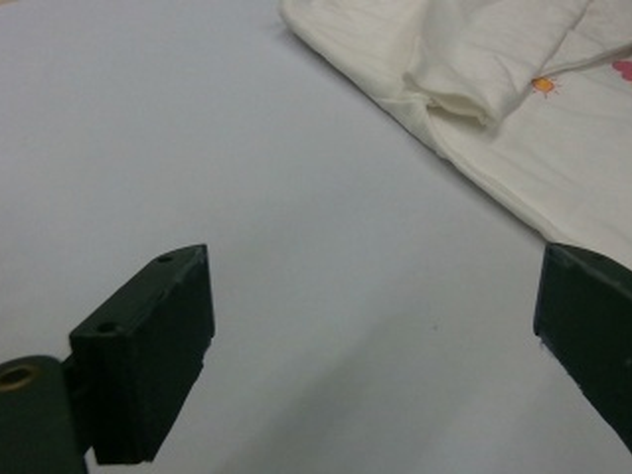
The spot at pixel [631, 429] closer than the spot at pixel [480, 95]? Answer yes or no.
Yes.
Work out how far the spot at pixel [158, 421] is from the camera's viewpoint.
2.9 inches.
Say the depth of the spot at pixel [611, 22].
13.0 inches.
Does the spot at pixel [380, 202] fall at a range of less than 10 inches from the camera? Answer yes or no.
Yes.
How far does the spot at pixel [324, 350] lie from the point of view of this shot?
6.4 inches.
